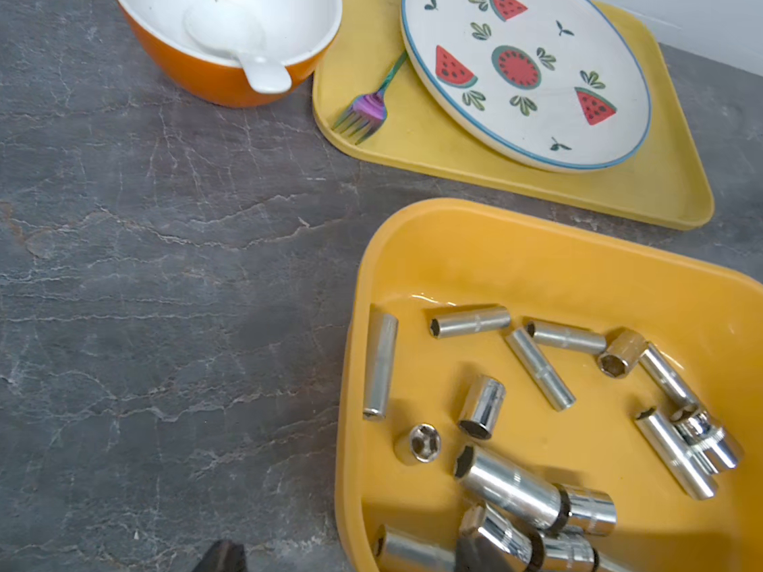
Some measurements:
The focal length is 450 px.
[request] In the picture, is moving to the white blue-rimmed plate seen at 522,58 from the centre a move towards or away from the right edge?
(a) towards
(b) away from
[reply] a
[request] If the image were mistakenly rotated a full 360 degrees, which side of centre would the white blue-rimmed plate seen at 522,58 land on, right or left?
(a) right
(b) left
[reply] a
